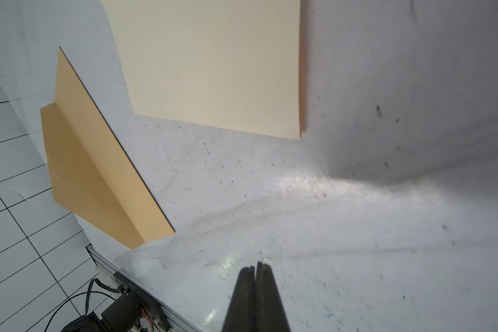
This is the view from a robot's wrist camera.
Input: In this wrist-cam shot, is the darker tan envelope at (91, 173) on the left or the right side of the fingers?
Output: Left, no doubt.
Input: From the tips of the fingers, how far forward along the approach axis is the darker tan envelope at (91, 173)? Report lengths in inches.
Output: Around 8.0 inches forward.
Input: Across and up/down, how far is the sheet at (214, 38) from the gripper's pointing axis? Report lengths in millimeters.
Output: To center the sheet at (214, 38) on the tool axis, the gripper moves 25 millimeters left and 85 millimeters up.
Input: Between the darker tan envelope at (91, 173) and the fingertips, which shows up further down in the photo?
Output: In the photo, the fingertips appear further down.
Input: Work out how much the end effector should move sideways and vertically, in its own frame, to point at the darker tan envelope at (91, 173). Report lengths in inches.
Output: Move the gripper 9.3 inches left and 3.1 inches down.
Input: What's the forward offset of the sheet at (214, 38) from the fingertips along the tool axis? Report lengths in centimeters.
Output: It's 7.0 centimeters.
